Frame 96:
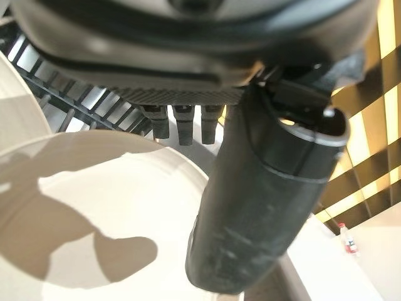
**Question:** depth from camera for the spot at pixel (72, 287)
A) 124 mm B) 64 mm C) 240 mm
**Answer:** A

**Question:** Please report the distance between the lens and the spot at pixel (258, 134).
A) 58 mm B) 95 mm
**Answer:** A

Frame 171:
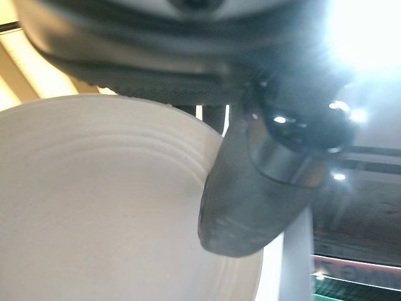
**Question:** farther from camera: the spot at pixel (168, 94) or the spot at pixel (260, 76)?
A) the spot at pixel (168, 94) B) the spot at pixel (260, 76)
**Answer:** A

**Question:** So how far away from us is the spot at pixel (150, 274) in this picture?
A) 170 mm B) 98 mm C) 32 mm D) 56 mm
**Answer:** B

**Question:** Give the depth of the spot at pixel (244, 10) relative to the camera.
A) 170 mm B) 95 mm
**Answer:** B

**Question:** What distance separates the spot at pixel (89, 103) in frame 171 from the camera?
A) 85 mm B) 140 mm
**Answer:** A

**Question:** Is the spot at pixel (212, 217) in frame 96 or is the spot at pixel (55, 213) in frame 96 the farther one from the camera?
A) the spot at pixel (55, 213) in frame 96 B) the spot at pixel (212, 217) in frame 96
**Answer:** A

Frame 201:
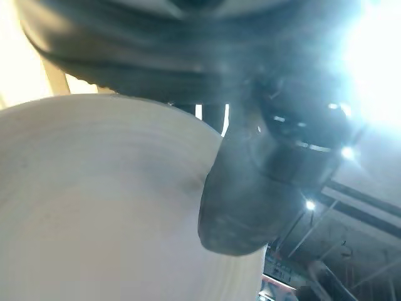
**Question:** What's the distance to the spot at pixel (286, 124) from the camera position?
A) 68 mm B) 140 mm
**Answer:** A

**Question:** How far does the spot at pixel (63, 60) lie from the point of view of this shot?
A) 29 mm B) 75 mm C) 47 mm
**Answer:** B

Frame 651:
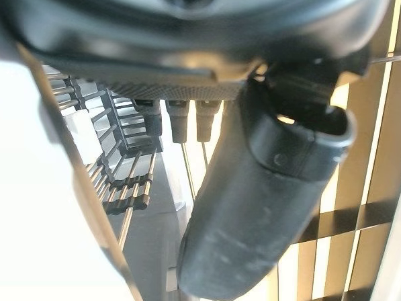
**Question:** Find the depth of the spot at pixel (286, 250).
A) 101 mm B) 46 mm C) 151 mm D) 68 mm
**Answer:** D

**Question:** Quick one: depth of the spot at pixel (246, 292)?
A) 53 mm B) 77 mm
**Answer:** B

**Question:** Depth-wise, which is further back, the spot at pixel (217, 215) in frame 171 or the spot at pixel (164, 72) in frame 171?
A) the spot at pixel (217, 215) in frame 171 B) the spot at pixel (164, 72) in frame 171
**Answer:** B

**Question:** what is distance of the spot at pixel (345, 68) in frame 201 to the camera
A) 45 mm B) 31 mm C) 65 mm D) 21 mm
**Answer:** C

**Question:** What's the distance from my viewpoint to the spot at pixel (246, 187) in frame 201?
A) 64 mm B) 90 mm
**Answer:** B

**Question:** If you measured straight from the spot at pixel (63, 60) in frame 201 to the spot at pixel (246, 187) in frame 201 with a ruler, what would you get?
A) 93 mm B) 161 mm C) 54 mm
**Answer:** A

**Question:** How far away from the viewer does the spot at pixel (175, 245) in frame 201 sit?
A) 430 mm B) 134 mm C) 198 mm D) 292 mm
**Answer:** B

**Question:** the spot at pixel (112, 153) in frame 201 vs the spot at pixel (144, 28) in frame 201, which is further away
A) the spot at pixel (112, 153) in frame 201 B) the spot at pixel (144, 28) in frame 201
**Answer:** A

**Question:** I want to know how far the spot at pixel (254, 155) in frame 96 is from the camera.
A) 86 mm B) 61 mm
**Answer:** B

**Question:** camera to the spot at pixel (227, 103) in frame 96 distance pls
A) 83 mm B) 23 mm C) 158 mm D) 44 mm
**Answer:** A

